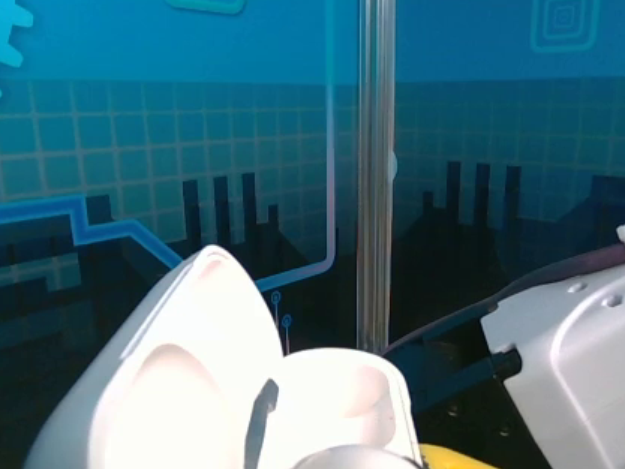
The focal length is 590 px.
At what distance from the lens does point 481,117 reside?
76.4 cm

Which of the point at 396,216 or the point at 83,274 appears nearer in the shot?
the point at 83,274

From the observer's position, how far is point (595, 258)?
0.215m

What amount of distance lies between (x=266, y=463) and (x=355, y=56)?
32.13 inches

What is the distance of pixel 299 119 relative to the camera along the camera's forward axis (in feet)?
2.560

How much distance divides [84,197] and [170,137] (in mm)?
116

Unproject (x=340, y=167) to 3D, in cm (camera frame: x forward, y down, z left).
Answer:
(85.1, -9.7, -4.2)

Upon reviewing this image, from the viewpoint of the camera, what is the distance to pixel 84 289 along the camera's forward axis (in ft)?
1.934

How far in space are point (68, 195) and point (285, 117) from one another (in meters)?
0.301

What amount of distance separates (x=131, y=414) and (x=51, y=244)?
21.65 inches

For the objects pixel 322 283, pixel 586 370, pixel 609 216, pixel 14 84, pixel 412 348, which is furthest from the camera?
pixel 322 283

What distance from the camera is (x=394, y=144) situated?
863mm

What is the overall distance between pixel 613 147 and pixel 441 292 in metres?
0.307

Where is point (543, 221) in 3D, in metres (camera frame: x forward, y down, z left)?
(0.729, -0.017, -0.291)

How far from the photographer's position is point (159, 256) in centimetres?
64.9

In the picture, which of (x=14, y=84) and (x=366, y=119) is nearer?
(x=14, y=84)

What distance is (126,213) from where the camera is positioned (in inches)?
24.22

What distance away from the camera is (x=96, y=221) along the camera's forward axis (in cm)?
59.2

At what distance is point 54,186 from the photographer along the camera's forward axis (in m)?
0.558

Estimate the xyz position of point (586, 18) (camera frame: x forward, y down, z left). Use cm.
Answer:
(65.8, -24.2, -30.9)

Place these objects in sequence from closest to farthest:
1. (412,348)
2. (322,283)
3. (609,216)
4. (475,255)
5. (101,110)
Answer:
(412,348) → (101,110) → (609,216) → (475,255) → (322,283)

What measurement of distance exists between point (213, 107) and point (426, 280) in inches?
15.78

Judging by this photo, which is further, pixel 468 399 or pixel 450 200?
pixel 450 200
